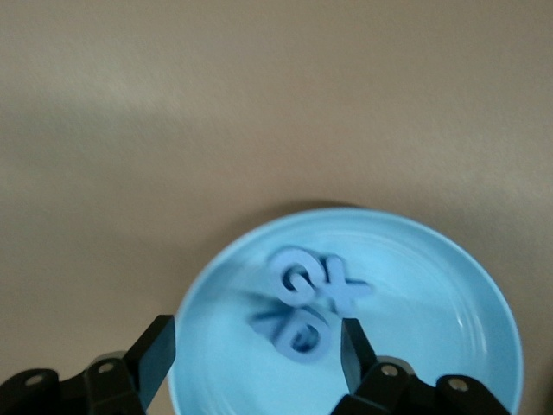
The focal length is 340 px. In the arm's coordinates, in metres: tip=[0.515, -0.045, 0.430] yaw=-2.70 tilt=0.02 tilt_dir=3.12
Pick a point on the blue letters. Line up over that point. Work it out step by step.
Blue letters: at (307, 303)
Where the gripper would land: (261, 303)
Error right in the picture ≈ 0.028 m
Error up in the picture ≈ 0.001 m
Picture right, in the arm's axes = (cos(yaw), sin(yaw)) = (cos(-2.70), sin(-2.70)) = (-0.904, -0.427)
Picture up, in the arm's axes = (-sin(yaw), cos(yaw)) = (0.427, -0.904)
Move = error right * picture right + error up * picture up = 0.028 * (-0.904, -0.427) + 0.001 * (0.427, -0.904) = (-0.025, -0.013) m
New position = tip + move = (0.515, -0.045) + (-0.025, -0.013) = (0.490, -0.058) m
Distance to move = sqrt((-0.025)^2 + (-0.013)^2) = 0.028 m
Lined up to begin with (within 0.02 m)? 0.028 >= 0.02, so no
